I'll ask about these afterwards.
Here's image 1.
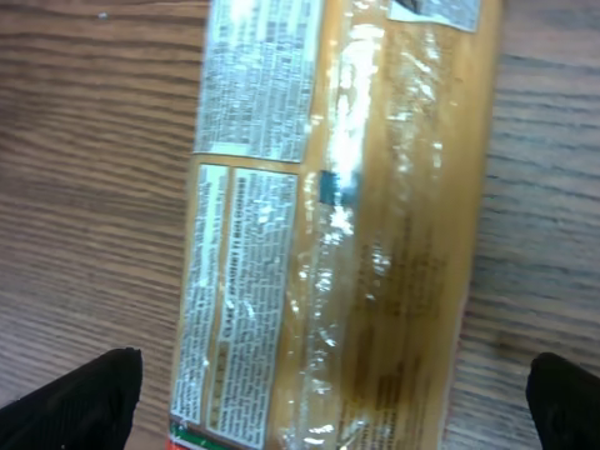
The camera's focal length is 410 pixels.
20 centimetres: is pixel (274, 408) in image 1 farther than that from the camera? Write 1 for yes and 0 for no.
0
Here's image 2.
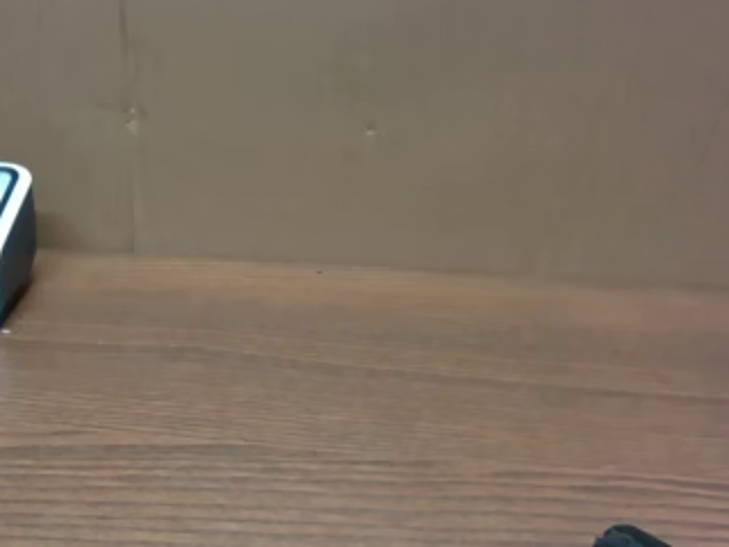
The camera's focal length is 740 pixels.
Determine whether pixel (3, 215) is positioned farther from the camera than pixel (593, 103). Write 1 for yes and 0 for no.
0
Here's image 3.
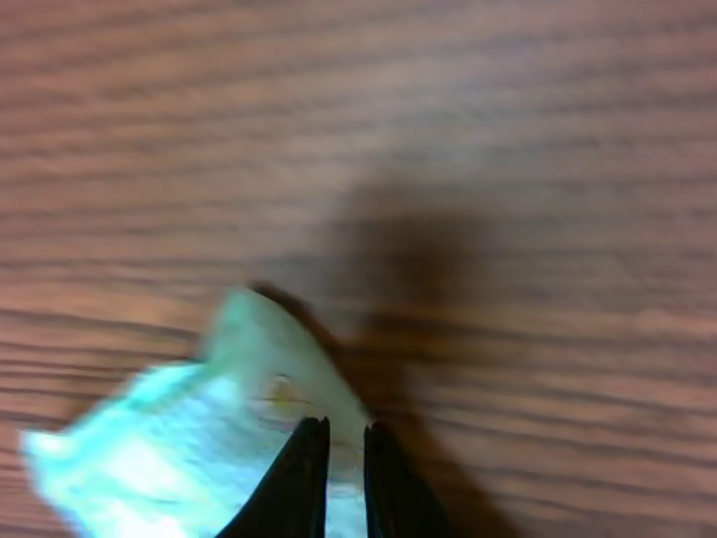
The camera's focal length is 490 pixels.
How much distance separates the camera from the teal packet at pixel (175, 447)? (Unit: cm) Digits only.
12.0
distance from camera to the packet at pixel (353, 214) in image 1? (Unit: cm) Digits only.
9.9
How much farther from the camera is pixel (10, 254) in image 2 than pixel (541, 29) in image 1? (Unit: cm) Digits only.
37.5
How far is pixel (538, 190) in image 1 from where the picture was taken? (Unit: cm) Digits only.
11.3
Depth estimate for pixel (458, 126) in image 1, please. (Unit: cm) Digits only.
9.6
